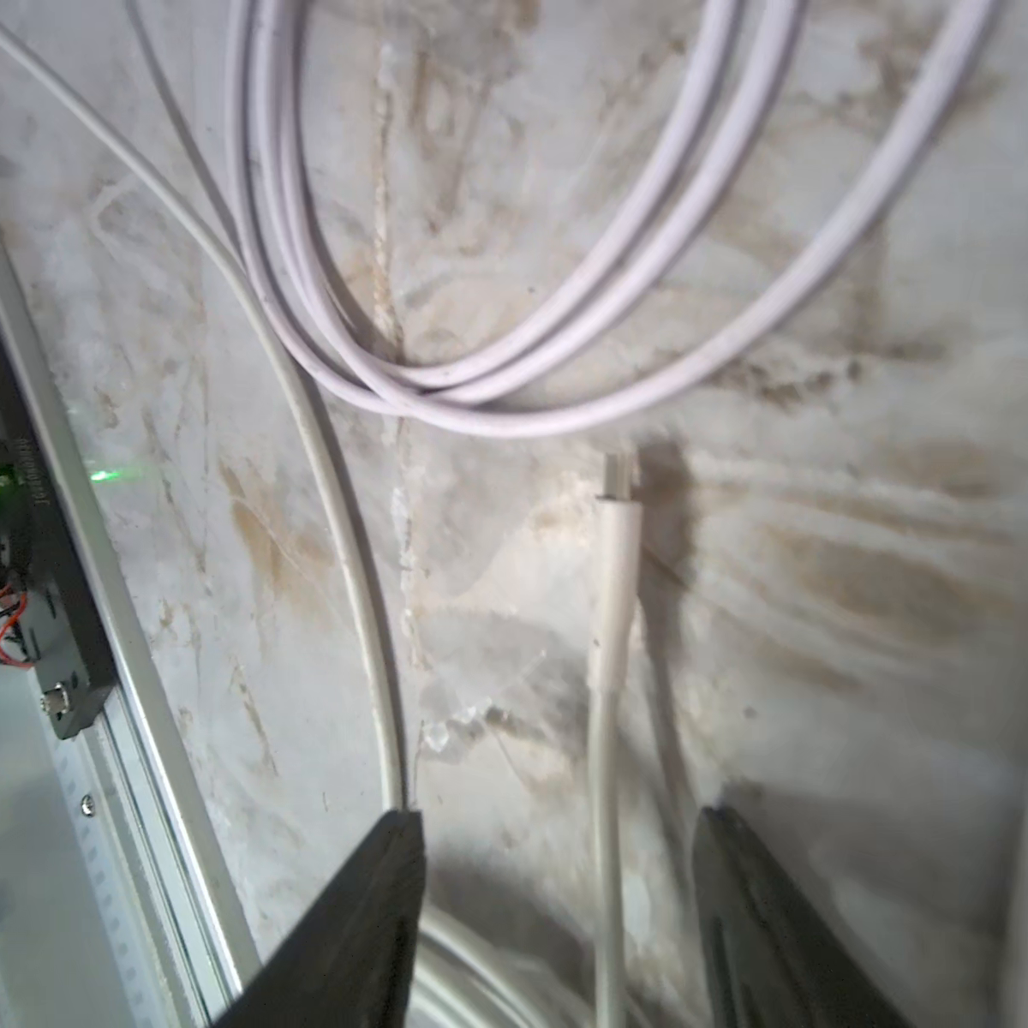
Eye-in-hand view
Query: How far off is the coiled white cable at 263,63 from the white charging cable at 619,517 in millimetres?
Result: Estimated: 134mm.
